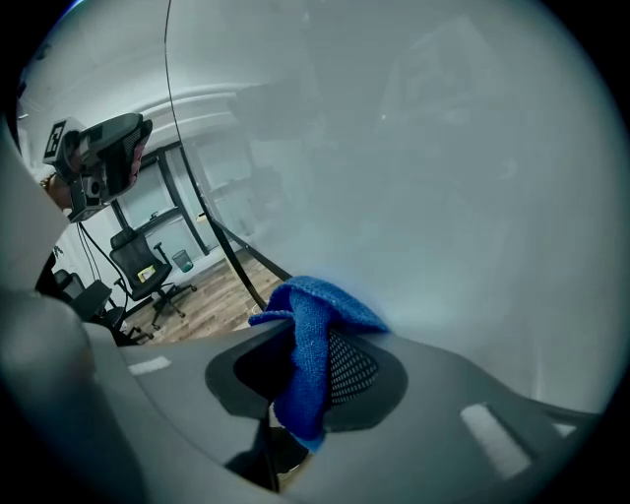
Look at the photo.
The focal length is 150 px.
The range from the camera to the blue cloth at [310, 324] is 0.09 m.
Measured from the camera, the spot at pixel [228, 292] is 1.27 m away.
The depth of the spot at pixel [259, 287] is 1.24 m.
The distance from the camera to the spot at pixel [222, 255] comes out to 1.89 m.
